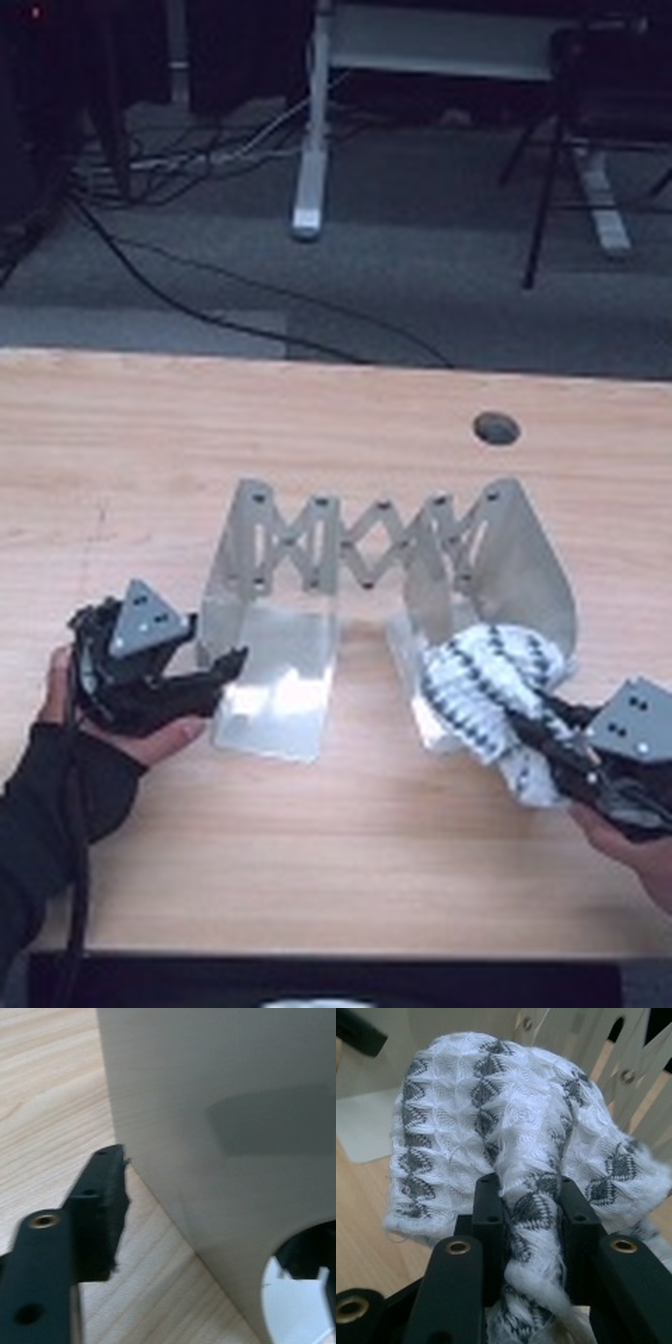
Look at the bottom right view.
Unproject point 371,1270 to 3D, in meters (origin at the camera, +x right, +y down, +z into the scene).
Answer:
(-0.080, 0.057, 0.180)

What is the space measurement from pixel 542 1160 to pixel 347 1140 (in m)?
0.21

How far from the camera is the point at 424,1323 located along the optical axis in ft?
0.16

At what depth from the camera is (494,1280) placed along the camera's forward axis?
0.259ft

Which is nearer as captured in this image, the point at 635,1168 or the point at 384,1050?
the point at 635,1168

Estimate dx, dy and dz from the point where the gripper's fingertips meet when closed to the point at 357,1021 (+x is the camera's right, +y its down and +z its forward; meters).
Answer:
(-0.123, -0.131, 0.125)

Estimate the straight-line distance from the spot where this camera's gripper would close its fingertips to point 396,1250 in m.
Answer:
0.12

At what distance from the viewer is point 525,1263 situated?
7.8 cm

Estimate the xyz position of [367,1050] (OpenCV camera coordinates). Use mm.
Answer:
(-114, -104, 249)

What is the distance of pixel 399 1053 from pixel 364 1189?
0.451 feet

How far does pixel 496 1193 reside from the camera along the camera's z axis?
0.09 metres

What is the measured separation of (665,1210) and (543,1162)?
0.725 ft

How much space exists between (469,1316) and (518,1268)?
0.091ft

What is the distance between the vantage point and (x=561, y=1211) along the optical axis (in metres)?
0.09

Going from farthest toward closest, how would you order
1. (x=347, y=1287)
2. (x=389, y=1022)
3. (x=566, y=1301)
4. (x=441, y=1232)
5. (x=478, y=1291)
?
1. (x=389, y=1022)
2. (x=347, y=1287)
3. (x=441, y=1232)
4. (x=566, y=1301)
5. (x=478, y=1291)

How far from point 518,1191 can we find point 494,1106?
0.03 meters

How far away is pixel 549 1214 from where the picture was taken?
84 mm

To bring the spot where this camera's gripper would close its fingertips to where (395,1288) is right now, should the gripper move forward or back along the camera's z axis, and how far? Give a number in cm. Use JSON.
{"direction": "forward", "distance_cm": 6.3}

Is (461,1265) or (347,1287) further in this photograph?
(347,1287)

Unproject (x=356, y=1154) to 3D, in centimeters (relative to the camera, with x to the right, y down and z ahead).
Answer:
(-11.6, -1.7, 23.6)

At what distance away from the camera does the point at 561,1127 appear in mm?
97

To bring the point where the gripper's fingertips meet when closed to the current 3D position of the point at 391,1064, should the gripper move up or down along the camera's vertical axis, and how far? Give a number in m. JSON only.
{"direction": "up", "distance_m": 0.113}

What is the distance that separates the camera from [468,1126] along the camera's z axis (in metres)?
0.11

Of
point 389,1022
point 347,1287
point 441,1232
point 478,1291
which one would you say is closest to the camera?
point 478,1291

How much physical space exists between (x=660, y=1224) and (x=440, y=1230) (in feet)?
0.70

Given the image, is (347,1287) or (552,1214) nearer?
(552,1214)

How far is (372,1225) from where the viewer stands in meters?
0.20
